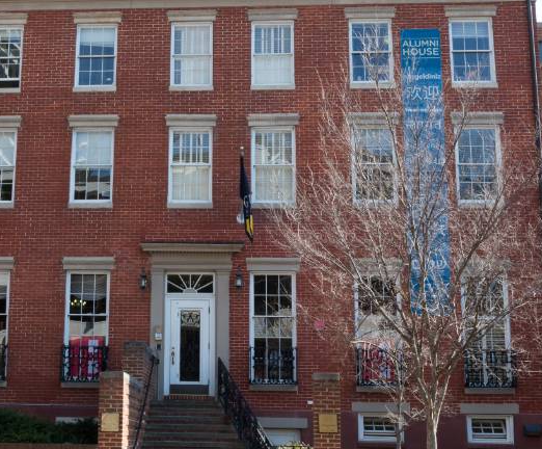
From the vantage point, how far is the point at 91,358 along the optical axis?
2057 cm

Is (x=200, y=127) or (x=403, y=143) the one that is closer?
(x=403, y=143)

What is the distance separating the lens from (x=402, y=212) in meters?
13.8

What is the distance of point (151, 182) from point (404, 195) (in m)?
9.06

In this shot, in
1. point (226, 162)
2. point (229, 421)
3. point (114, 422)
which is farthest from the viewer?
point (226, 162)

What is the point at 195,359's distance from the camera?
2079 cm

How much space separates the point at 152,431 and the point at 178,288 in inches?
170

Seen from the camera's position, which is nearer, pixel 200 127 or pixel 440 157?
pixel 440 157

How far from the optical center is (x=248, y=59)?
2218 cm

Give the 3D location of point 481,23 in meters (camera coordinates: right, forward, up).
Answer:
(5.30, 22.46, 5.07)

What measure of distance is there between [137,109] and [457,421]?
35.3ft

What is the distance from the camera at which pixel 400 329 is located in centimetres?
1398

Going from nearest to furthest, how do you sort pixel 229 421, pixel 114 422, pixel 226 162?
pixel 114 422 < pixel 229 421 < pixel 226 162

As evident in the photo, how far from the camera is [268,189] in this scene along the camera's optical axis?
21.5 metres

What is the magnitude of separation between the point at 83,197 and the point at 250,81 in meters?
5.07

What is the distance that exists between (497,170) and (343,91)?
12.8ft

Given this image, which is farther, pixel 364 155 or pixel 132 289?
pixel 132 289

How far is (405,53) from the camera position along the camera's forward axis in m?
21.8

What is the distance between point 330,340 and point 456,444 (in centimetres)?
373

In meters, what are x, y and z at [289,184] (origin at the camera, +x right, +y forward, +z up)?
(0.44, 21.53, 0.98)

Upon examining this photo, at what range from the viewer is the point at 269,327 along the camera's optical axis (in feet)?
68.4

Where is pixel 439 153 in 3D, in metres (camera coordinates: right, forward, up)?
(2.91, 15.29, 1.23)

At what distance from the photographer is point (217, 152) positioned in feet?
71.0
